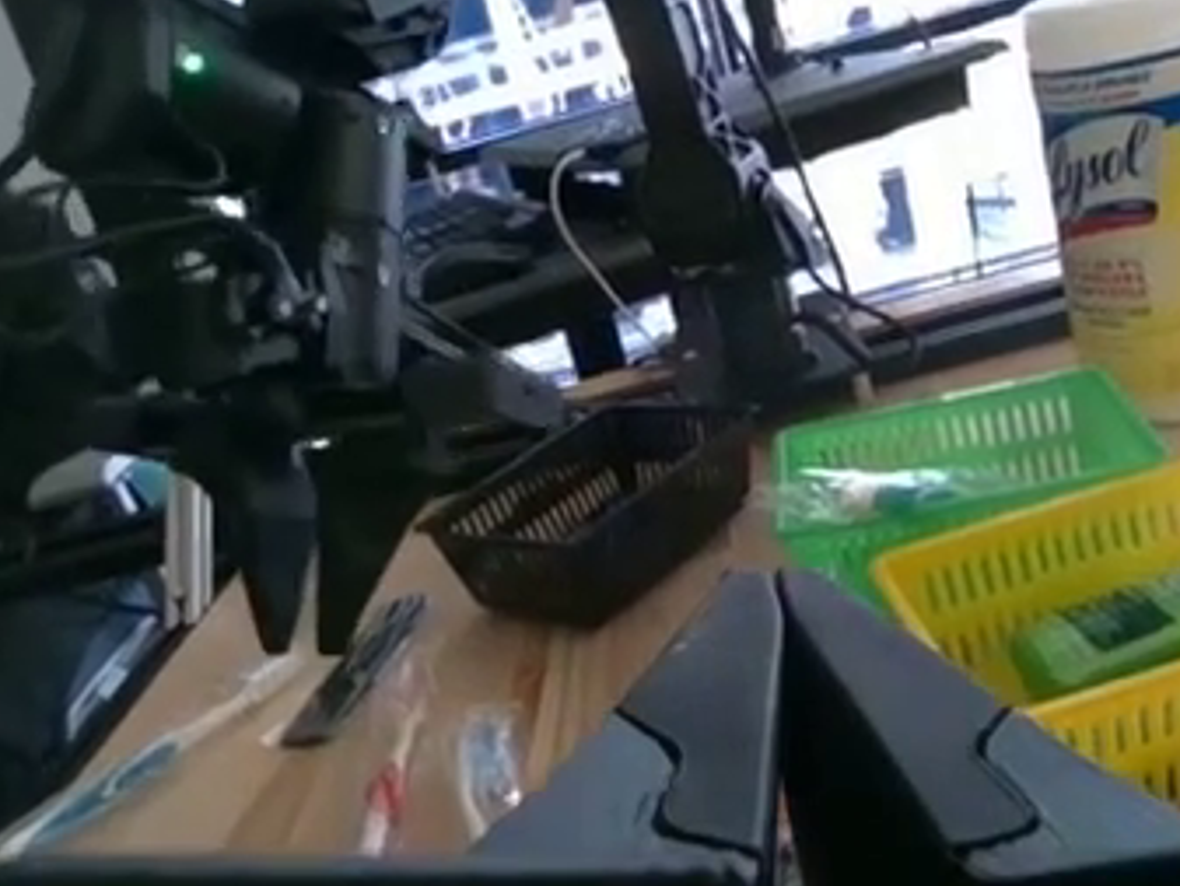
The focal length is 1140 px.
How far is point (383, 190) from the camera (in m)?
0.404
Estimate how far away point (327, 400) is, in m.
0.370
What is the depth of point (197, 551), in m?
0.679
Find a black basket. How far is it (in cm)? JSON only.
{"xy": [670, 478], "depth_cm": 54.0}
